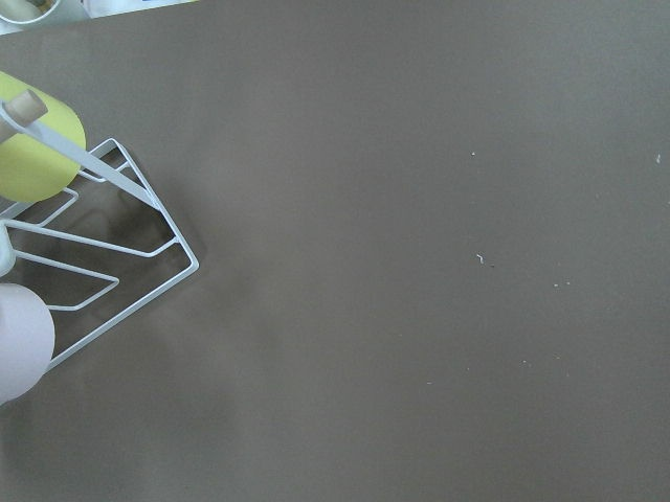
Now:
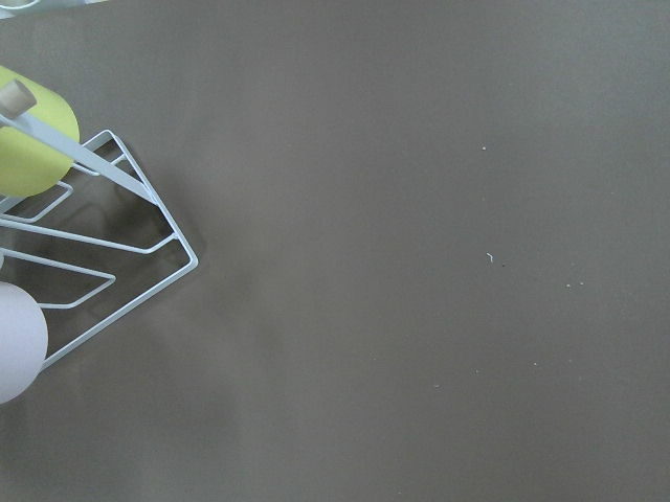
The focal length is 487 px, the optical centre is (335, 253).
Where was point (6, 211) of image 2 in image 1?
[15, 217]
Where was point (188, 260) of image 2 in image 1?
[189, 263]
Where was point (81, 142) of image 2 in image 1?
[87, 150]
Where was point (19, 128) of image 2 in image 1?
[31, 135]
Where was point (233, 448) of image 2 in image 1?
[233, 444]
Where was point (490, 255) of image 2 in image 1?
[480, 256]
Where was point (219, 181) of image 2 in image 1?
[219, 187]
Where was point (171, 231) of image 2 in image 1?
[172, 235]
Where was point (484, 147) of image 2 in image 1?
[473, 153]
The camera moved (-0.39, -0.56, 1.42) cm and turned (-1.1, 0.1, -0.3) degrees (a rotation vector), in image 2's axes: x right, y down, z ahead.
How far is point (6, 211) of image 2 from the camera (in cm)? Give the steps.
In image 1: (15, 217)
Lens distortion: small
With the camera's turn undone = (15, 217) rotated by (1.1, -0.1, 0.3) degrees = (13, 206)
Disparity in x = 13 - 6 = 7 px, too small to triangulate
Depth by eye: about 39.7 cm
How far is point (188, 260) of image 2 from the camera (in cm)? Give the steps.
In image 1: (189, 263)
Lens distortion: small
With the camera's turn undone = (189, 263) rotated by (1.1, -0.1, 0.3) degrees = (188, 253)
Disparity in y = 253 - 260 = -7 px, too small to triangulate
Depth by eye: about 38.4 cm
